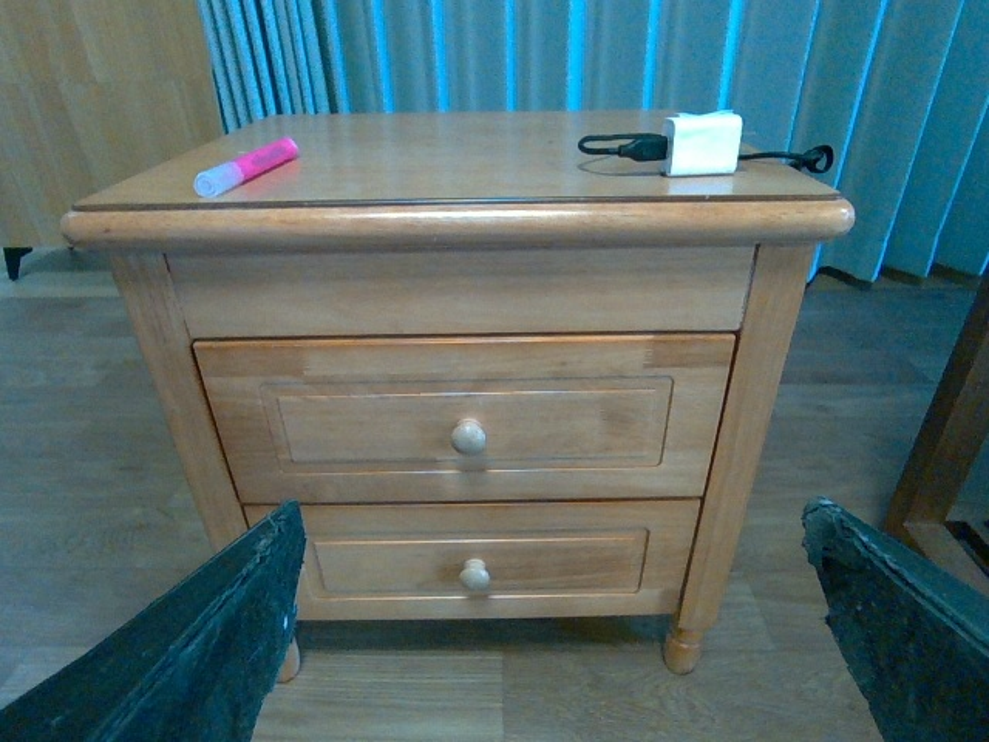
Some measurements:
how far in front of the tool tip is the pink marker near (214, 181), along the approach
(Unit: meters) 0.306m
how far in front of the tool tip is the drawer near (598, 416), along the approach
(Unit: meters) 0.299m
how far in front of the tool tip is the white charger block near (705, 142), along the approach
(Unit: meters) 0.354m
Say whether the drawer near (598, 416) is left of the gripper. No
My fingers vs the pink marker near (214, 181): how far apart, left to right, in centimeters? Left: 18.1cm
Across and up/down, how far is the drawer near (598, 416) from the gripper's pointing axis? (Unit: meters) Right: 0.066m, then down: 0.179m
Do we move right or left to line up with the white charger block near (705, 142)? Right
